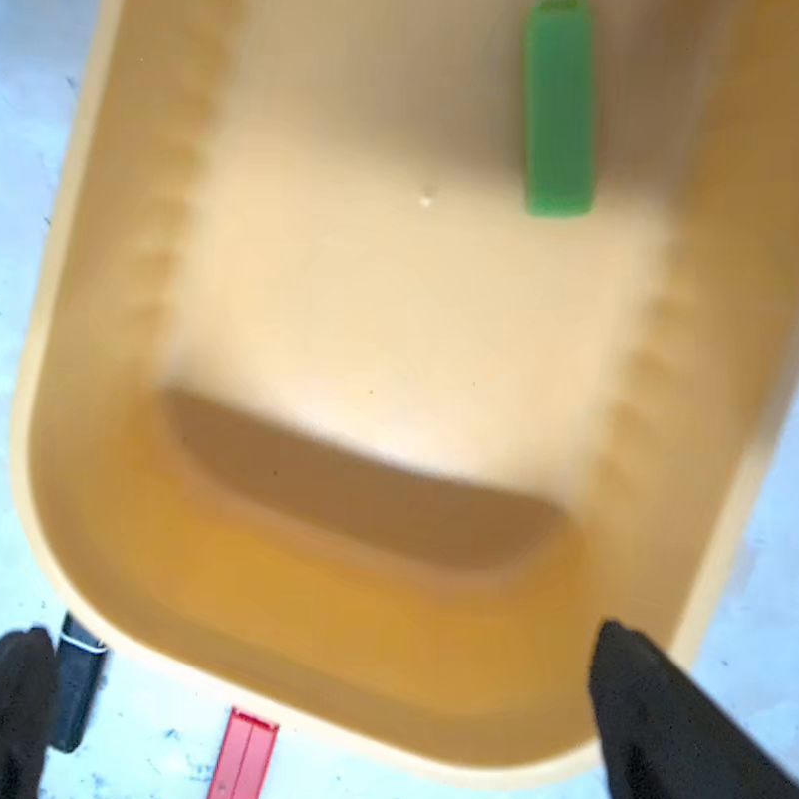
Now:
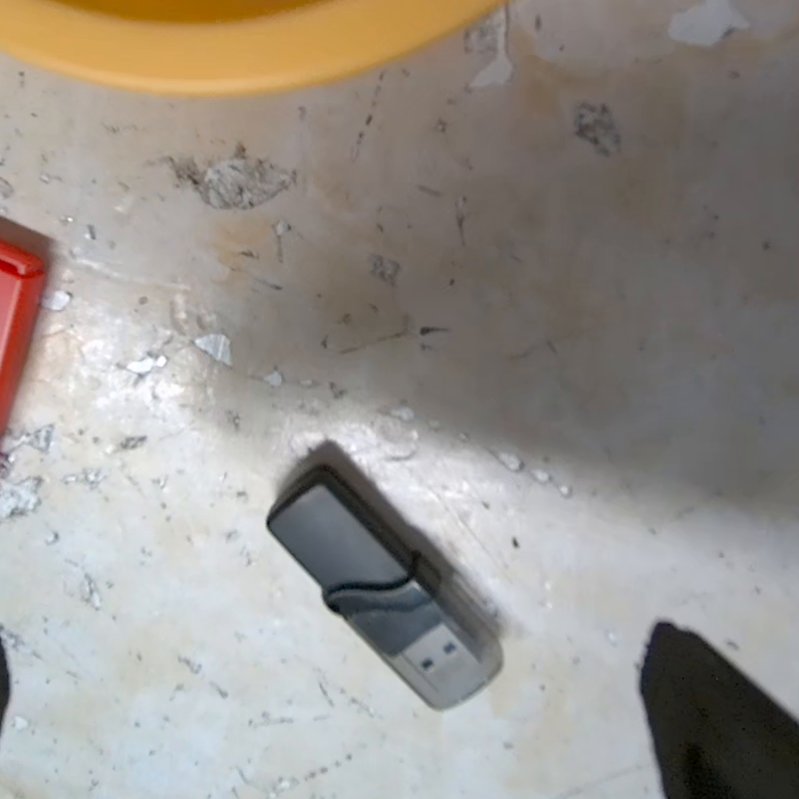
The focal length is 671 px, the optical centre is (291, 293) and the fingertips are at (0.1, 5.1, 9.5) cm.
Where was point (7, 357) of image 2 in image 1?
[261, 777]
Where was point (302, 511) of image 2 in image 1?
out of view
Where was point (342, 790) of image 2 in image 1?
out of view
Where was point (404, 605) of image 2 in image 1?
out of view
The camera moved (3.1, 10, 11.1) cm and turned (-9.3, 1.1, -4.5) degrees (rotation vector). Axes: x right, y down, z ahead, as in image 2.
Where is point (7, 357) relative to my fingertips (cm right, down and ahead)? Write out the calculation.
In image 1: (261, 777)
Lens distortion: small, but non-square pixels can throw off triangulation
Depth by eye ≈ 13.3 cm
Right of the camera = (x - centre x) * depth / focal length = (7 - 291) * 13.3 / 671 = -5.6 cm
Down from the camera = (y - centre y) * depth / focal length = (357 - 293) * 13.3 / 671 = 1.3 cm
Offset = (right, down, depth) - fingertips = (-5.6, 1.3, 13.3) - (0.1, 5.1, 9.5) = (-5.7, -3.8, 3.8) cm
Between the fingers? no
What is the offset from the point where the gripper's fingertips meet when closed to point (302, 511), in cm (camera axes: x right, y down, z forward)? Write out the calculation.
In image 1: out of view, so can't triangulate
Depth by eye ≈ 13.1 cm
Right of the camera ≈ 0.2 cm
Down from the camera ≈ 4.0 cm
Offset = (right, down, depth) - fingertips = (0.2, 4.0, 13.1) - (0.1, 5.1, 9.5) = (0.1, -1.1, 3.6) cm
Between the fingers? no
